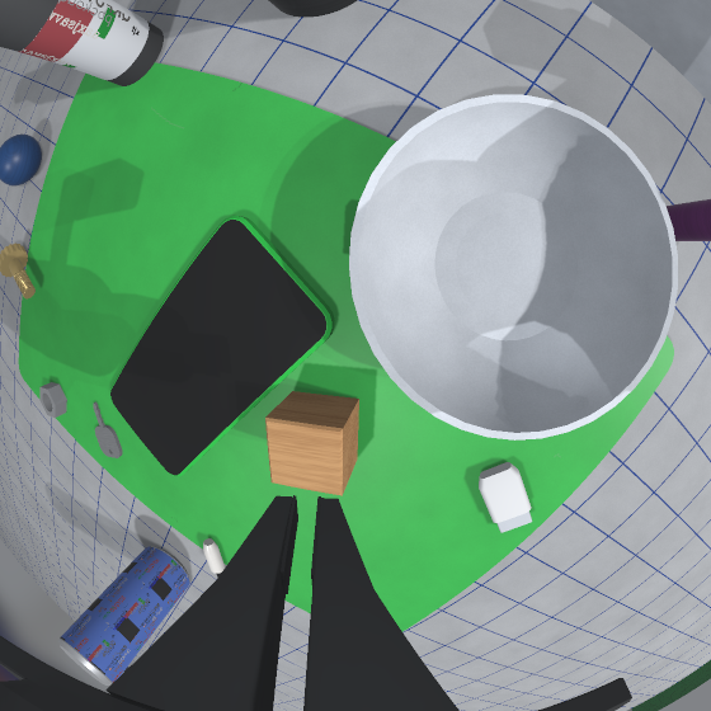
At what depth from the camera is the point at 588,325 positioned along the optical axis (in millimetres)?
128

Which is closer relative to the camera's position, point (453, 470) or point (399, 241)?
point (399, 241)

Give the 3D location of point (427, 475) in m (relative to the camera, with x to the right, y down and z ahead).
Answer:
(0.037, 0.062, 0.175)

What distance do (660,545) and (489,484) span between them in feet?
0.521

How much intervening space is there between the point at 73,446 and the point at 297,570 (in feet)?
0.757

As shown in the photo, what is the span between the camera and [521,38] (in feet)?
0.361

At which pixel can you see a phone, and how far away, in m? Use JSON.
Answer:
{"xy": [219, 344], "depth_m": 0.172}

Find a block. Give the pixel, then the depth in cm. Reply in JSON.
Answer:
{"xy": [312, 441], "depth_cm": 14.4}

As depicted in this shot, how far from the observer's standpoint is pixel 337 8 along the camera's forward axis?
0.120 m

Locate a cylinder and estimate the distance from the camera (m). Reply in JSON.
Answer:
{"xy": [691, 220], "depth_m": 0.087}

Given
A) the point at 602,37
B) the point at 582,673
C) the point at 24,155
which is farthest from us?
the point at 582,673

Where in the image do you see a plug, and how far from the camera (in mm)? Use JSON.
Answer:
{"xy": [505, 497], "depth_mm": 160}

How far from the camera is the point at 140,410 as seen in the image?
0.198m

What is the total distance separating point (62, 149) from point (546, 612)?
1.627ft

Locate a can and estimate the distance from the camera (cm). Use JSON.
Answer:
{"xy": [126, 615], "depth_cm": 18.1}

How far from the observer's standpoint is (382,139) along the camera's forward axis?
5.41 inches

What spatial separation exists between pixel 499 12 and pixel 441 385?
0.183 meters

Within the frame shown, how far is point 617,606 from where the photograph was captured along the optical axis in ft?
0.584

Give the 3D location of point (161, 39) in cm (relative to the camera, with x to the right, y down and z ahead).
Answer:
(-11.9, -19.4, 13.7)

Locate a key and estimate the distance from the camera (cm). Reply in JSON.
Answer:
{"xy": [107, 437], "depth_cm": 22.3}

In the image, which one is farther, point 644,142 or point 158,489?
point 158,489

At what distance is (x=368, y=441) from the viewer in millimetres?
177

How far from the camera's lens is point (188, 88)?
14.6 cm
